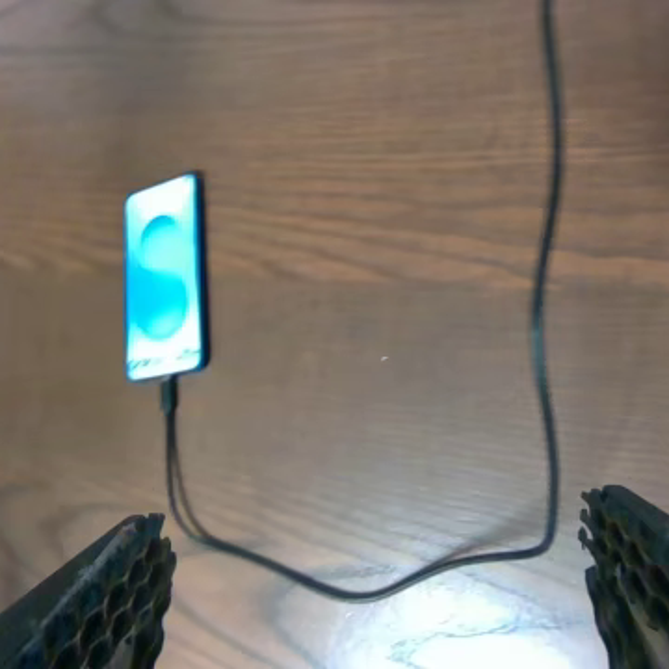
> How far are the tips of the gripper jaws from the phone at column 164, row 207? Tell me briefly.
Something like 0.434 m.
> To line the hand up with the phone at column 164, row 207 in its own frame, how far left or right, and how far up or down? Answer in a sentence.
Move 0.154 m left and 0.037 m down.
